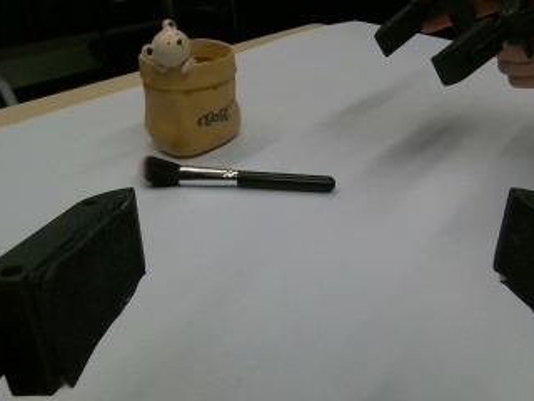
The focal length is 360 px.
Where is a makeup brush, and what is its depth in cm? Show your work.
Location: (167, 172)
Endpoints: (142, 170), (331, 191)
Apparent span = √((331 − 142)² + (191 − 170)²) = 190 px
Physical span ≈ 14.5 cm
Distance from the camera = focal length × physical span / apparent span = 360 × 14.5 / 190 = 27.5 cm
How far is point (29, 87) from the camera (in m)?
1.39
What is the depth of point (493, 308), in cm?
20.0
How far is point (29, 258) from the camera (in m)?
0.06
